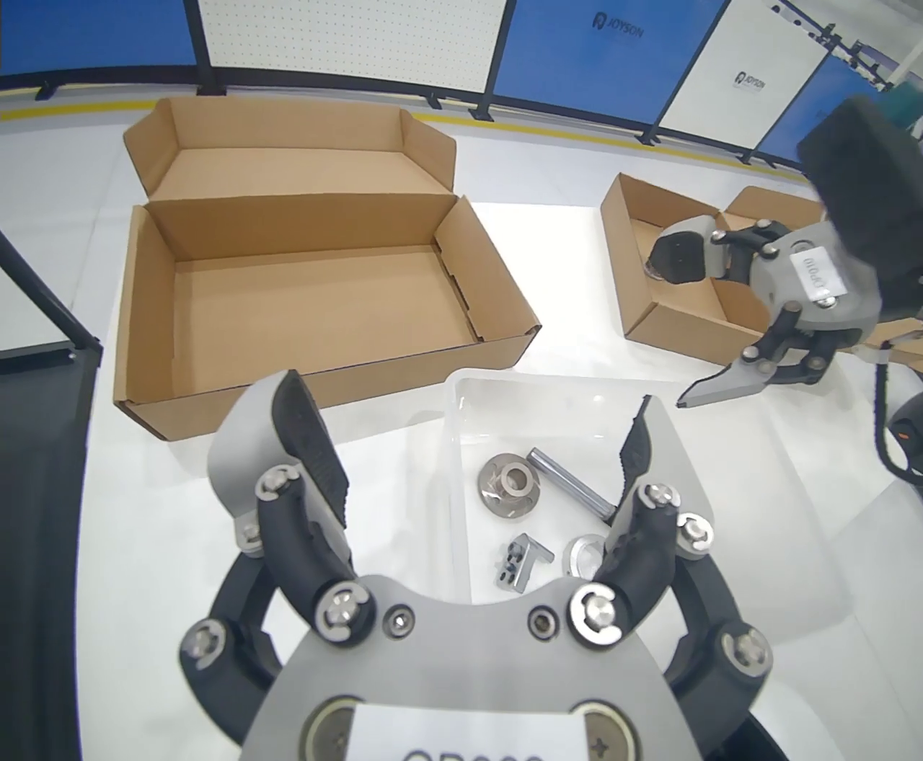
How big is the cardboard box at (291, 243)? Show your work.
Actual span ≈ 33.4 cm
Edge pixels: (124, 280), (469, 204)
Span in the image = √((469 - 124)² + (280 - 204)²) = 353 px
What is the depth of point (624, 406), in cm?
34.3
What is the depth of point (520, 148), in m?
1.830
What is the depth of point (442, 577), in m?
0.263
